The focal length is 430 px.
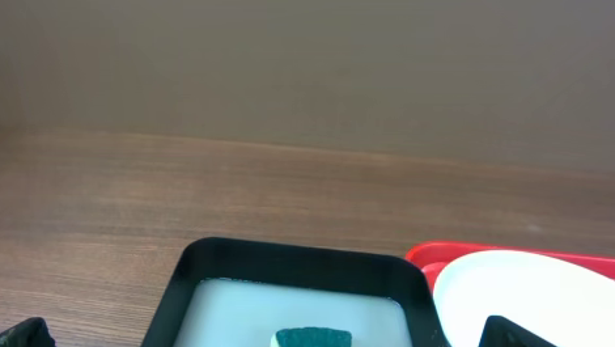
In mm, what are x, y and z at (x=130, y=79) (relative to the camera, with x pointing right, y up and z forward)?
(-249, 133, 580)

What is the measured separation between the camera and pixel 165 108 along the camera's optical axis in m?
0.60

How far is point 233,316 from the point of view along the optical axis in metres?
0.31

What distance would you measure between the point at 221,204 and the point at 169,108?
0.21 meters

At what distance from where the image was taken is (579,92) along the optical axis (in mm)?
579

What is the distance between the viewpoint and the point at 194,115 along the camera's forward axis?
603 mm

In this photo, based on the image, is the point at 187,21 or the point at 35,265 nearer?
the point at 35,265

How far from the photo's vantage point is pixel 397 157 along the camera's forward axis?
2.014ft

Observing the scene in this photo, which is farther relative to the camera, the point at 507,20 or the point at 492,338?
the point at 507,20

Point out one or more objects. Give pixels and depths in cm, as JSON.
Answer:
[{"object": "white plate", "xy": [556, 313], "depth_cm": 35.3}]

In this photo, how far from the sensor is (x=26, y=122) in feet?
2.01

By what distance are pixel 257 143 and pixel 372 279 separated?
32.4 centimetres

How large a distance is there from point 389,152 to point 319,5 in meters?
0.22

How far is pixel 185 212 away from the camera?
0.44m

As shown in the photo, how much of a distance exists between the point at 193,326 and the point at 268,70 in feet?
1.21

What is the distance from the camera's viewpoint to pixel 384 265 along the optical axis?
0.34m

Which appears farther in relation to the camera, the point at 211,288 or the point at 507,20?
the point at 507,20

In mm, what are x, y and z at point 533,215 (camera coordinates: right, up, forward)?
(255, -48, 505)
